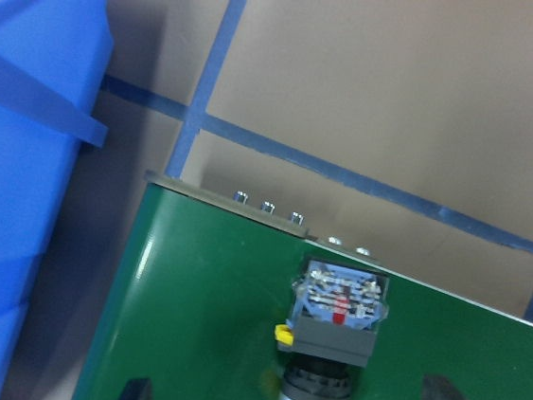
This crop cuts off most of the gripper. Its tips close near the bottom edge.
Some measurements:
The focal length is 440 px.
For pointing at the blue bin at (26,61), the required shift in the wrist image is up.
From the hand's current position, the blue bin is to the left.
